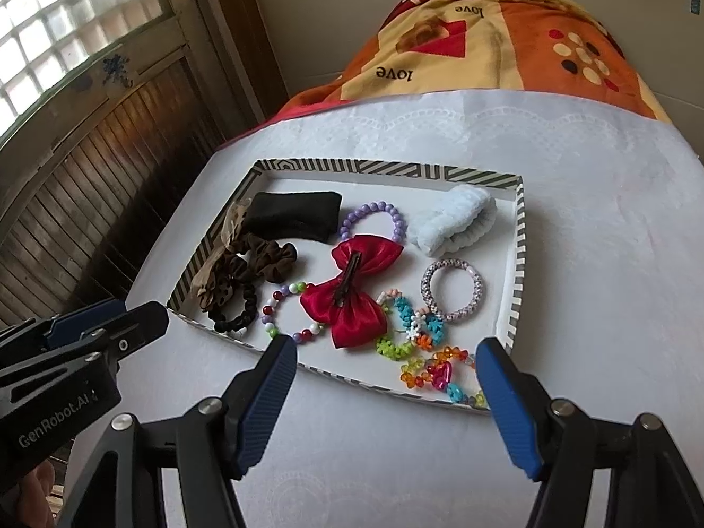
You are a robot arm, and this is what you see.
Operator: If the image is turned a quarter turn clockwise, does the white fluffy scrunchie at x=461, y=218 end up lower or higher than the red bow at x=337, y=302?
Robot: lower
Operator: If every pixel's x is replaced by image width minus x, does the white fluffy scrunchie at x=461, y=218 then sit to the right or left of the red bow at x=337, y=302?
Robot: left
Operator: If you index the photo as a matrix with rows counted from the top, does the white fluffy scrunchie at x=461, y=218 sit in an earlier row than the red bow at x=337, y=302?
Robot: yes
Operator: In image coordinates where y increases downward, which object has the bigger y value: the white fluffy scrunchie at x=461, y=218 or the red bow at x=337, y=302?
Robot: the red bow
